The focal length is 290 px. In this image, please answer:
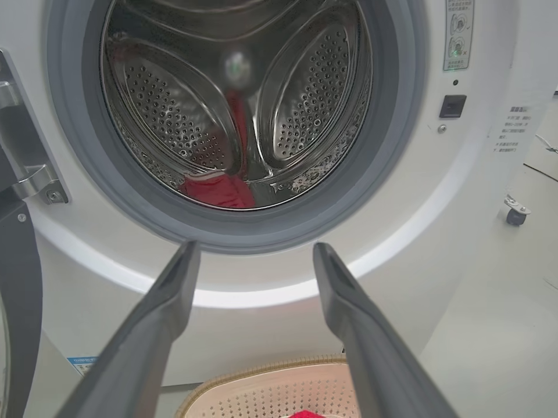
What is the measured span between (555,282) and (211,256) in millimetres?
870

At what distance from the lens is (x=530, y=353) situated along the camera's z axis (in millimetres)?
542

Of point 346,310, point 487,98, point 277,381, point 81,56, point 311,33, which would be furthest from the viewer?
point 311,33

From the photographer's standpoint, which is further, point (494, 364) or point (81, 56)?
point (494, 364)

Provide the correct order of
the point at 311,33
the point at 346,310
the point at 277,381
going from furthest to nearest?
1. the point at 311,33
2. the point at 277,381
3. the point at 346,310

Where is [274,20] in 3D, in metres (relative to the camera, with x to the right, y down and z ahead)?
(-0.009, -0.321, 0.490)

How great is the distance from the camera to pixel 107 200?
10.89 inches

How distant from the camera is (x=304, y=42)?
51.0 cm

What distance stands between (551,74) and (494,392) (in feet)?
1.671

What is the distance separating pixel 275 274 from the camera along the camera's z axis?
1.158ft

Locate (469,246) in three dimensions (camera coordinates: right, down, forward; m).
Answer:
(0.235, 0.047, 0.355)

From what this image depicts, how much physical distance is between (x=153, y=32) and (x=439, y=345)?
80.8 cm

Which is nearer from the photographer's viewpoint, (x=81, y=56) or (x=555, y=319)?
(x=81, y=56)

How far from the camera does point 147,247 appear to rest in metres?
0.313

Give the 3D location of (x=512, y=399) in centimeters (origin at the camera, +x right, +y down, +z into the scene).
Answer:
(39.9, 32.6, 46.6)

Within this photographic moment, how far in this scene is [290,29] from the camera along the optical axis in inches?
19.64

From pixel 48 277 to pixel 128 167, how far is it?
15.5cm

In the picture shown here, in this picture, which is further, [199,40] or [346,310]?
[199,40]

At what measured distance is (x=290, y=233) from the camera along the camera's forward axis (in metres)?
0.322

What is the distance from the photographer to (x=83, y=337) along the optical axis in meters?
0.346

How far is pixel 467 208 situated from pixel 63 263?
0.445m

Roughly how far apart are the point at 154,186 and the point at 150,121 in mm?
345

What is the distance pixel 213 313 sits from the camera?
0.349 meters
